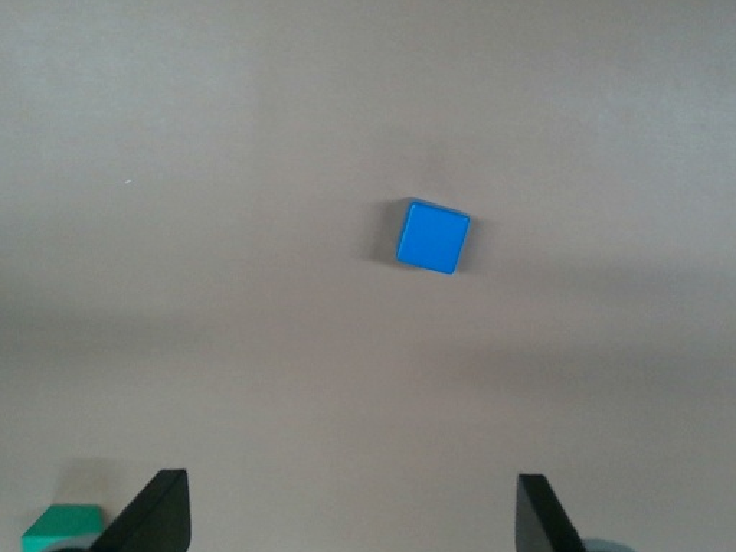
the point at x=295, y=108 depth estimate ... 0.478 m
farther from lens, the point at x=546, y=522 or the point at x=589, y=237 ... the point at x=589, y=237
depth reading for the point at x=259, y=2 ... 0.460 m
